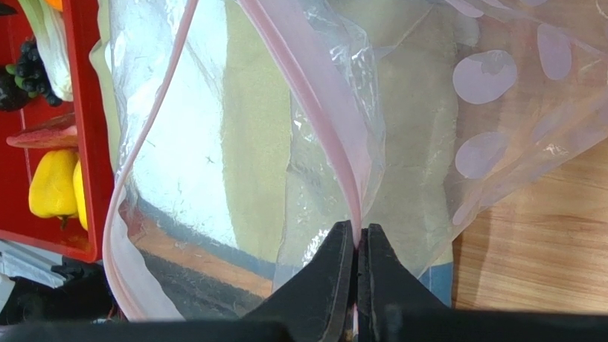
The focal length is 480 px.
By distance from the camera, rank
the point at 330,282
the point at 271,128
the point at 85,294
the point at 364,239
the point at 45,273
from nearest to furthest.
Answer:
1. the point at 330,282
2. the point at 364,239
3. the point at 271,128
4. the point at 85,294
5. the point at 45,273

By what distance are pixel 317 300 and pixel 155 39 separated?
304 mm

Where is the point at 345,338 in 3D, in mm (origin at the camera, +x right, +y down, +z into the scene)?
(7, 29, 81)

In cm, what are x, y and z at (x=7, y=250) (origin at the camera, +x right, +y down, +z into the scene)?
(-50.4, 13.6, 87.1)

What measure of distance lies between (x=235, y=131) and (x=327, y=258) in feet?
0.728

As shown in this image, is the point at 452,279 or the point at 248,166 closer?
the point at 248,166

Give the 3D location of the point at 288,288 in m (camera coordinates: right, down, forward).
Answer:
(-0.003, 0.023, 0.094)

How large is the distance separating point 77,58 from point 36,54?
0.463ft

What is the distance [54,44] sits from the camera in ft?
1.919

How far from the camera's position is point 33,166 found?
771 millimetres

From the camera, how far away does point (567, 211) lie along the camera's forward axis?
0.350m

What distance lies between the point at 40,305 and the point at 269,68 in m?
0.485

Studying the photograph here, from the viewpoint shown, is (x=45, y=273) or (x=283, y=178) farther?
(x=45, y=273)

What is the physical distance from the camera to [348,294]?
9.4 centimetres

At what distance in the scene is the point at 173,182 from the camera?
0.378m

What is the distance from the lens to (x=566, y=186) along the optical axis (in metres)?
0.347

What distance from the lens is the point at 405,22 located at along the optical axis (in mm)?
288

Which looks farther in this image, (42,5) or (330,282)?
(42,5)

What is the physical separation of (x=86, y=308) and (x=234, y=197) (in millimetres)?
424

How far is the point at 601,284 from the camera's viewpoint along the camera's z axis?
1.124 ft

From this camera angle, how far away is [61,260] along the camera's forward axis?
77.6cm

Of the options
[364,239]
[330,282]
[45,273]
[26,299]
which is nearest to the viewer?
[330,282]

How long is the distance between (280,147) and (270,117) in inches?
0.81
